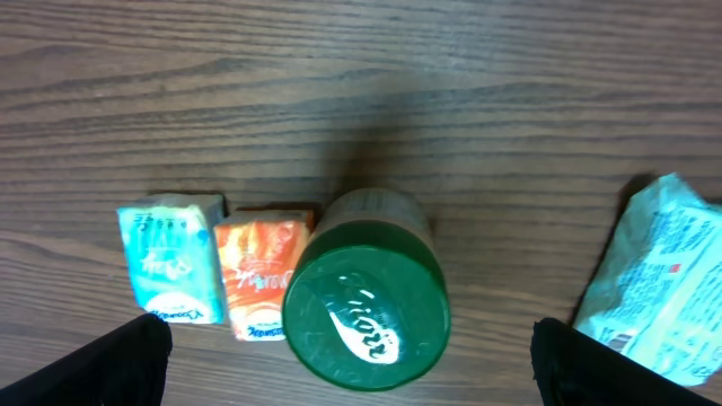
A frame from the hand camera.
Find: distance between gripper tips and the barcode. (Unit: millimetres)
=> 185 millimeters
Need to know: does aligning with the packet at [169, 220] require a leftward move of the jaws?
=> yes
How far is it, along the gripper's heading, from the fingertips to the packet at [169, 220]? (Unit: millimetres)
=> 100 millimeters
How far is it, along the gripper's heading, from the fingertips to the green-lidded container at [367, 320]? (Unit: millimetres)
=> 31 millimeters
Side offset from my fingertips to the green-lidded container? (Unit: millimetres)
=> right by 3 millimeters
